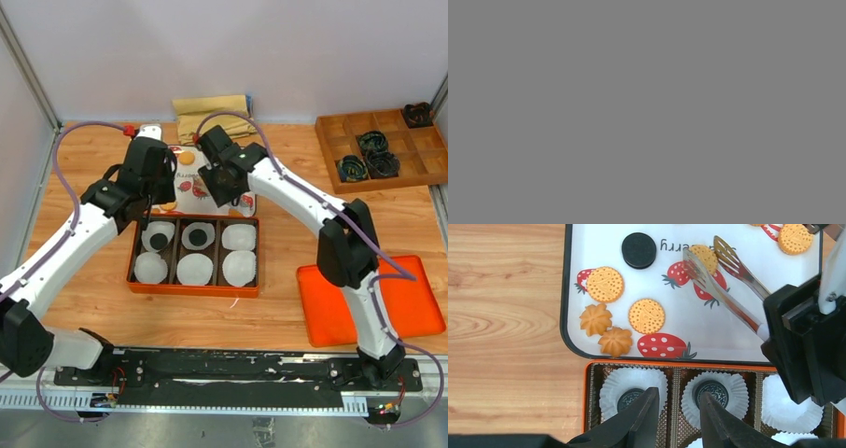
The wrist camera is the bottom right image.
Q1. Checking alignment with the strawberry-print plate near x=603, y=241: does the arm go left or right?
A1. Left, no doubt.

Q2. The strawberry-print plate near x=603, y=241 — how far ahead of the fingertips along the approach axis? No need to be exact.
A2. Estimated 26 cm.

